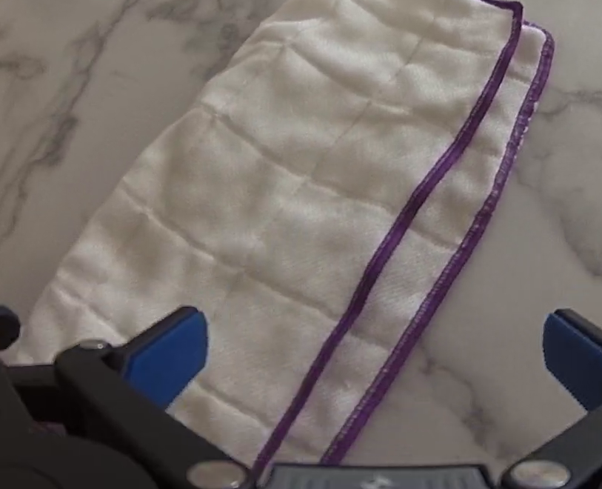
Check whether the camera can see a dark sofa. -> no
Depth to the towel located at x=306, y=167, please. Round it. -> 24cm
